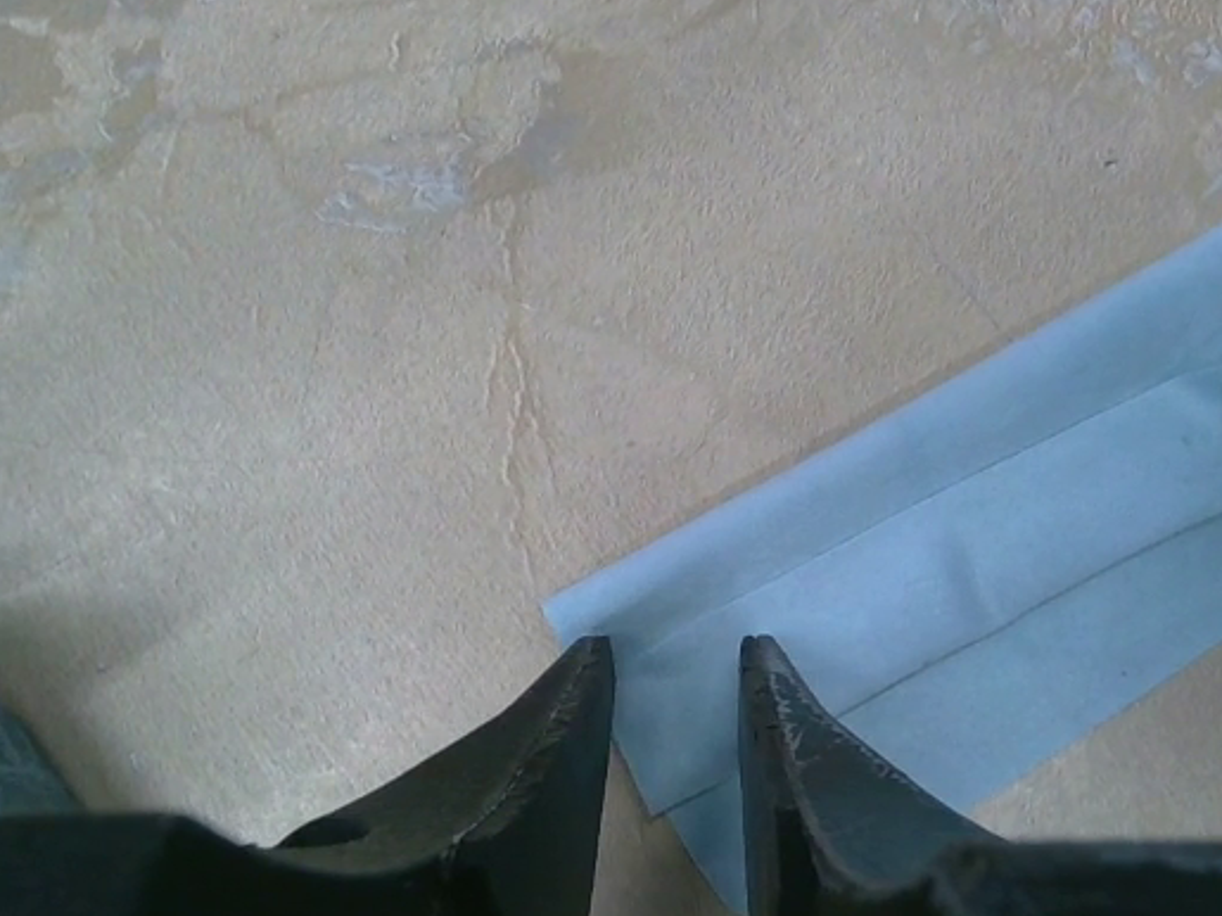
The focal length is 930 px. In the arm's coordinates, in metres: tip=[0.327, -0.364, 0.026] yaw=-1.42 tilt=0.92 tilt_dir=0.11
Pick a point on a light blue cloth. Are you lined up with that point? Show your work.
Light blue cloth: pixel (981, 575)
Where the gripper would land if lowered vertically: (674, 653)
Error right in the picture ≈ 0.053 m
Error up in the picture ≈ 0.013 m
Picture right, in the arm's axes = (cos(yaw), sin(yaw)) = (cos(-1.42), sin(-1.42)) = (0.150, -0.989)
Picture up, in the arm's axes = (-sin(yaw), cos(yaw)) = (0.989, 0.150)
Move = error right * picture right + error up * picture up = 0.053 * (0.150, -0.989) + 0.013 * (0.989, 0.150) = (0.021, -0.050) m
New position = tip + move = (0.327, -0.364) + (0.021, -0.050) = (0.348, -0.414) m
Length of the move = sqrt(0.021^2 + (-0.050)^2) = 0.054 m
Lined up (within 0.02 m)? 0.054 >= 0.02, so no
